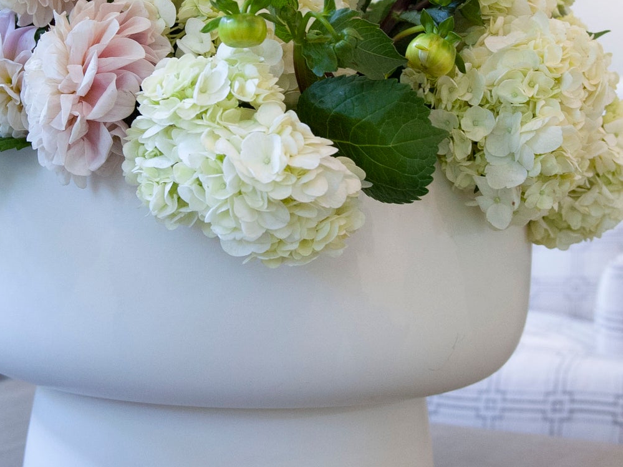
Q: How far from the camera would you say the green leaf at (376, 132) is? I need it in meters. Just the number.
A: 0.848
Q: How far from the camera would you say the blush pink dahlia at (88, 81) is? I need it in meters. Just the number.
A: 0.860
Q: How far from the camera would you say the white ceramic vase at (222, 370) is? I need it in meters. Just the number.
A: 0.886
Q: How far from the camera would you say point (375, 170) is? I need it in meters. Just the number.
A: 0.854
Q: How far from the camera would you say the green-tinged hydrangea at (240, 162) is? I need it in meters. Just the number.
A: 0.800
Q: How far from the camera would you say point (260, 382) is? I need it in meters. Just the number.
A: 0.890
